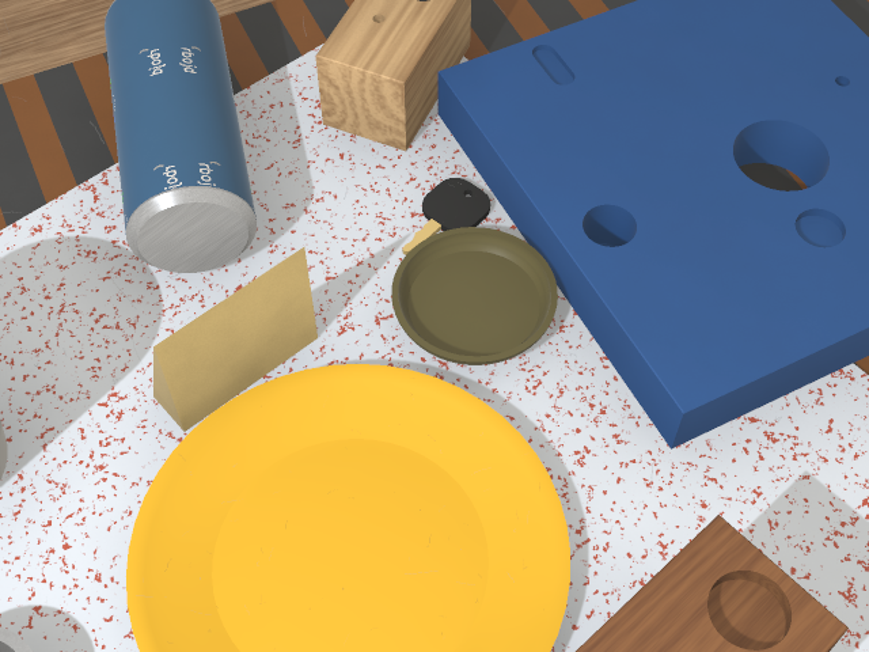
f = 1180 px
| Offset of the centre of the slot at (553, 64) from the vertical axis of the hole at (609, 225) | 9.6 cm |
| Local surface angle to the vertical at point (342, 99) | 0 degrees |
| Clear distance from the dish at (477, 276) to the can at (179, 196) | 6.1 cm |
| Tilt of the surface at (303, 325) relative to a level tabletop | 90 degrees |
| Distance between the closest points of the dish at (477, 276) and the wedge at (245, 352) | 3.2 cm |
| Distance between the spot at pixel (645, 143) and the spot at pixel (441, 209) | 9.3 cm |
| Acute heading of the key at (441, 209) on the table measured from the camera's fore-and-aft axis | 42 degrees |
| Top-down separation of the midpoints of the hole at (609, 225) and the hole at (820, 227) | 8.6 cm |
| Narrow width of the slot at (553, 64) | 1.1 cm |
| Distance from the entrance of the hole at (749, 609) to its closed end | 0.7 cm |
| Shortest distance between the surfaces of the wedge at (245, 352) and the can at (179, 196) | 2.9 cm |
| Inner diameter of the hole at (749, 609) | 2.5 cm |
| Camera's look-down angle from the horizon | 56 degrees |
